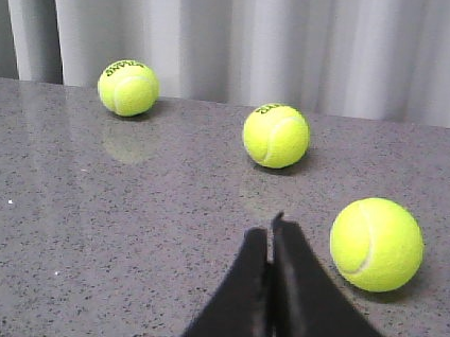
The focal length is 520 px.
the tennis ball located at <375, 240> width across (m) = 0.06
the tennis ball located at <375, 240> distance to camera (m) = 0.36
